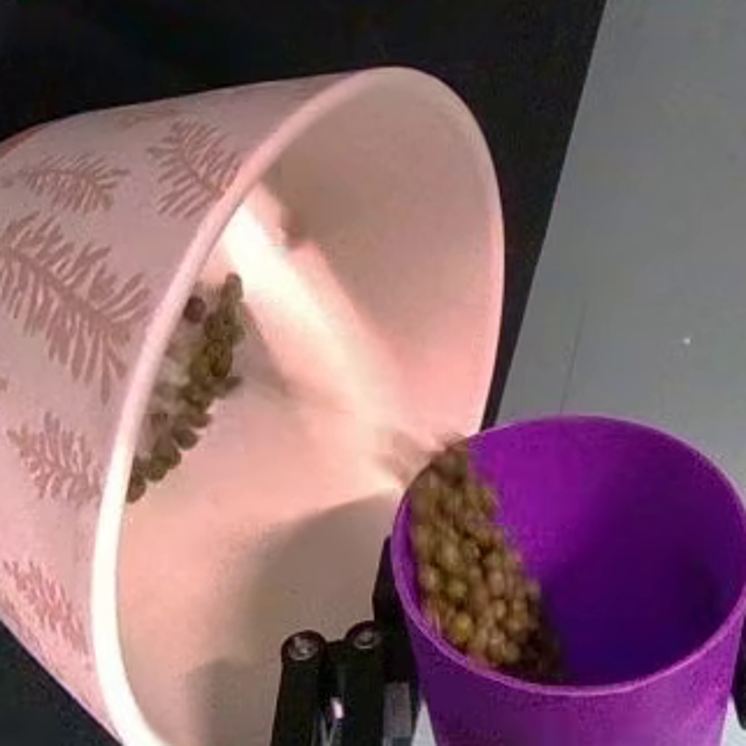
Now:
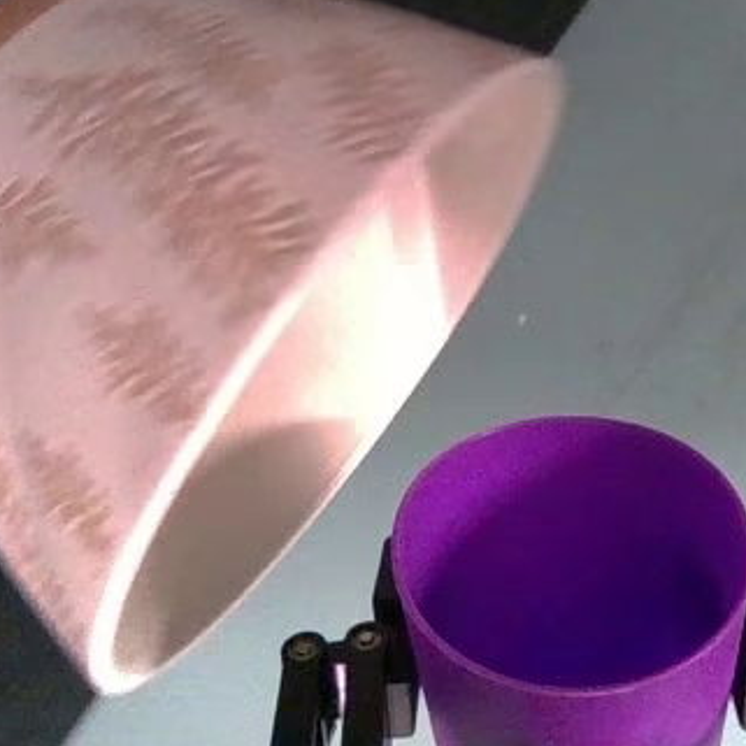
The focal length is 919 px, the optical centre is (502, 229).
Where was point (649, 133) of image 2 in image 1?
[741, 115]
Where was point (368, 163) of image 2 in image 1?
[191, 218]
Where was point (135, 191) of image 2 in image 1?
[21, 321]
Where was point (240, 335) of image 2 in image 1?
[109, 408]
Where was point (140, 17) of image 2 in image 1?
[22, 177]
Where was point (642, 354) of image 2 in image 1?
out of view
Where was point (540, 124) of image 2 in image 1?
[457, 135]
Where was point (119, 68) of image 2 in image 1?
[5, 225]
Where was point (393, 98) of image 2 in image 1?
[211, 156]
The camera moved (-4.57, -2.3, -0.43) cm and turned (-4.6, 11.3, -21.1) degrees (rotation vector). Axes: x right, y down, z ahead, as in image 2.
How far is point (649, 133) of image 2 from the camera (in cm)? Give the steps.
Same point in image 1: (741, 115)
Lens distortion: small
Corrected for the turn = (741, 115) rotated by (4.6, -11.3, 21.1) degrees = (597, 105)
Shift in x = 597 - 649 = -52 px
Pixels from centre = 597 - 502 = 95 px
Depth = (focal length * move right - pixels from centre * move ahead) / shift = (919 * (-4.57) - 95 * (-0.43)) / (-52) = (-4199.83 - (-40.85)) / (-52) = -4158.98 / (-52) = 80.0 cm
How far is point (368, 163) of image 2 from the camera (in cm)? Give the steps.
Same point in image 1: (191, 218)
Lens distortion: small
Corrected for the turn = (191, 218) rotated by (4.6, -11.3, 21.1) degrees = (14, -17)
Shift in x = 14 - 368 = -354 px
Pixels from centre = 14 - 502 = -488 px
Depth = (focal length * move right - pixels from centre * move ahead) / shift = (919 * (-4.57) - (-488) * (-0.43)) / (-354) = (-4199.83 - 209.84) / (-354) = -4409.67 / (-354) = 12.5 cm
